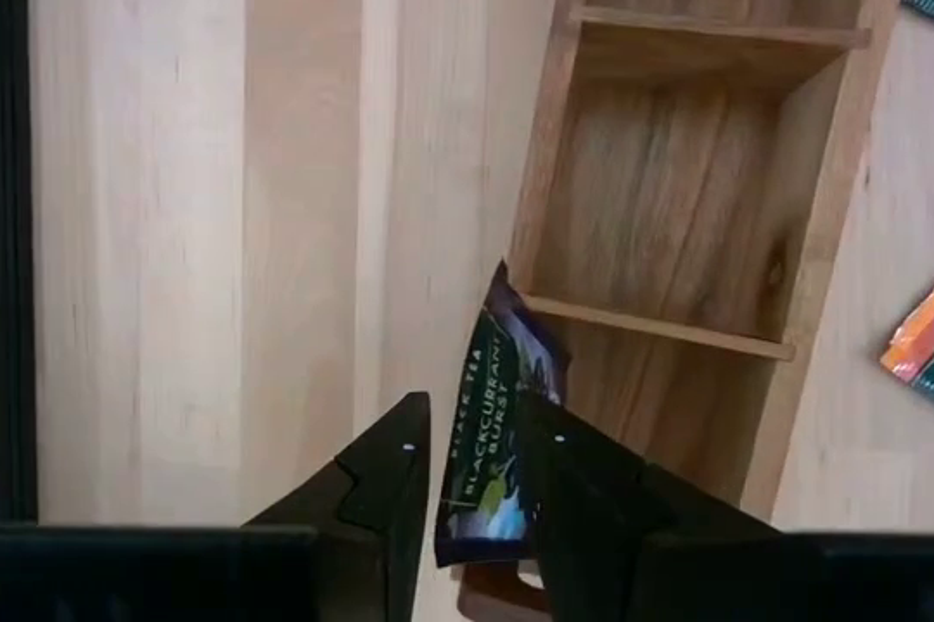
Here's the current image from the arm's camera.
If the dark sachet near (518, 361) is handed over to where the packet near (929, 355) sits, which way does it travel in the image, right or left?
right
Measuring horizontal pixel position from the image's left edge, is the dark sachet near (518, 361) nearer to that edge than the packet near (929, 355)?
yes
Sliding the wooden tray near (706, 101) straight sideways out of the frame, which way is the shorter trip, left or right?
right
